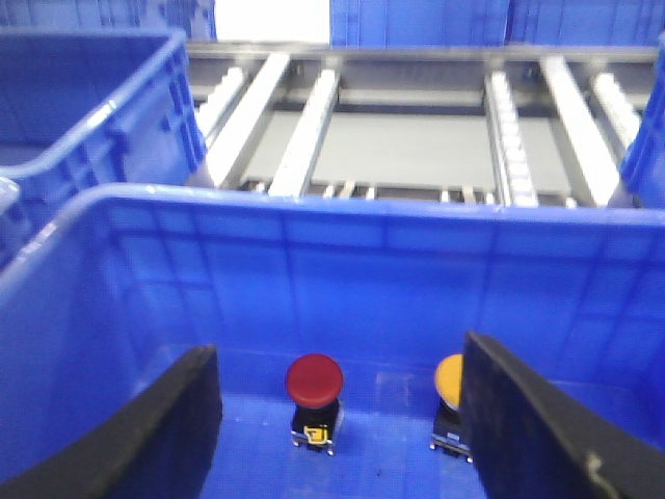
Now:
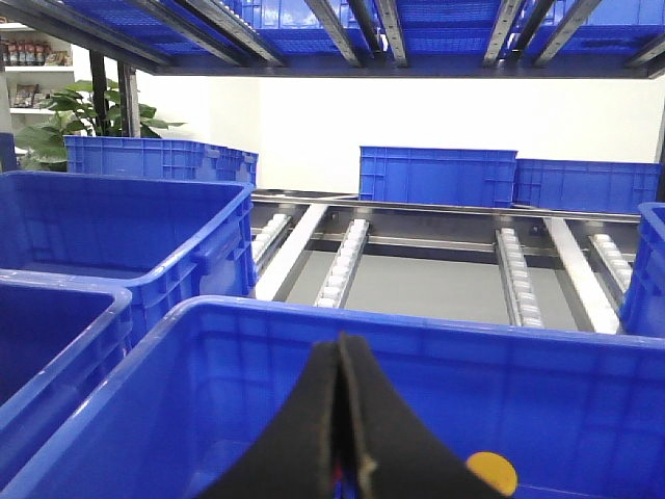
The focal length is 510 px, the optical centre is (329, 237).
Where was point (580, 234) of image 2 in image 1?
[579, 77]
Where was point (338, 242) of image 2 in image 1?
[304, 100]
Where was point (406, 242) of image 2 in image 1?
[383, 96]
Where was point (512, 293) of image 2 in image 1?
[500, 152]
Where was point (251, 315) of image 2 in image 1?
[171, 208]
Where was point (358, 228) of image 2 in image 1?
[327, 81]
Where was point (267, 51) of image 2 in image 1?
out of view
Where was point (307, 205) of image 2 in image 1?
[265, 56]
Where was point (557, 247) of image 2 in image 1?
[553, 93]
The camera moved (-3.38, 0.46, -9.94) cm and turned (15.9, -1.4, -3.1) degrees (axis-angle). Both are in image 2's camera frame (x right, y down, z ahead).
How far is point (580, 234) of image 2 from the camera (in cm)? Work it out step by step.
Match in image 1: (579, 77)
Lens distortion: small
Corrected for the turn = (579, 77) rotated by (-15.9, 1.4, 3.1) degrees = (588, 236)
Parallax in x = 588 - 580 = 8 px, too small to triangulate
Estimated depth ≈ 102.2 cm
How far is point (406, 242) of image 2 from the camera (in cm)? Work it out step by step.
Match in image 1: (383, 96)
Lens distortion: small
Corrected for the turn = (383, 96) rotated by (-15.9, 1.4, 3.1) degrees = (397, 244)
Parallax in x = 397 - 406 = -9 px, too small to triangulate
Estimated depth ≈ 109.7 cm
